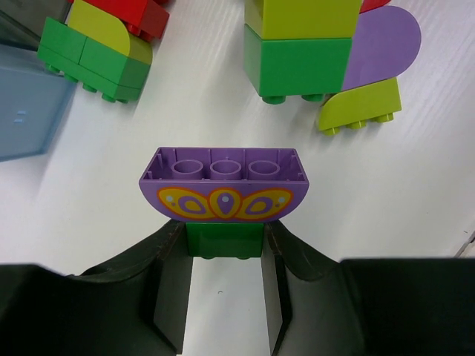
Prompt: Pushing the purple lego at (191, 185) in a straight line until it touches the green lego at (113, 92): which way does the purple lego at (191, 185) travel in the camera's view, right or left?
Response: left

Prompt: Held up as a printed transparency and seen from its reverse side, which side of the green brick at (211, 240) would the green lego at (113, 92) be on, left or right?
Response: right

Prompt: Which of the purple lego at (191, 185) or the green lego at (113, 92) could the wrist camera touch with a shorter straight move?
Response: the purple lego

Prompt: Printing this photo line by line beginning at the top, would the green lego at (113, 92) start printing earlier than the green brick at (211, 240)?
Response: yes

